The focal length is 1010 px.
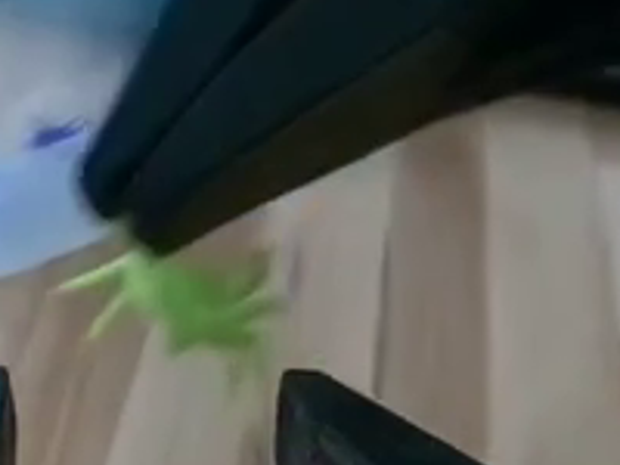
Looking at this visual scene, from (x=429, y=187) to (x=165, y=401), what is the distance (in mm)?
186

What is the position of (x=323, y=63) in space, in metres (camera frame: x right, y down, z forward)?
(0.001, -0.016, 0.096)

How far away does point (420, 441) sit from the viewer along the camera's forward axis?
91 mm

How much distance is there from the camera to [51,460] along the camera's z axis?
347 mm

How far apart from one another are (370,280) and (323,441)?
354 mm

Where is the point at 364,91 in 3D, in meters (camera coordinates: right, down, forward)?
(0.004, -0.013, 0.099)

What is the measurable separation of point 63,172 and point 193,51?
1.001ft

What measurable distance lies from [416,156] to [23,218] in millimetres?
212

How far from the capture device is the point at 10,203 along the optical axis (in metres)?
0.380

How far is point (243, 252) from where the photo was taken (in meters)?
0.446

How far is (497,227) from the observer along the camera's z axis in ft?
1.605

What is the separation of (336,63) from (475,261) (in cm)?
37.9

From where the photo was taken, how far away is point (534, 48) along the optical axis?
117 mm

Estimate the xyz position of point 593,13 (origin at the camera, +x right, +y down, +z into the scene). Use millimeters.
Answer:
(29, -24, 119)

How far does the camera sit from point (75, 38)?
20.75 inches

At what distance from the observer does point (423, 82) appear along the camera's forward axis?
0.106 m

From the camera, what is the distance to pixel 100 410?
1.204 ft
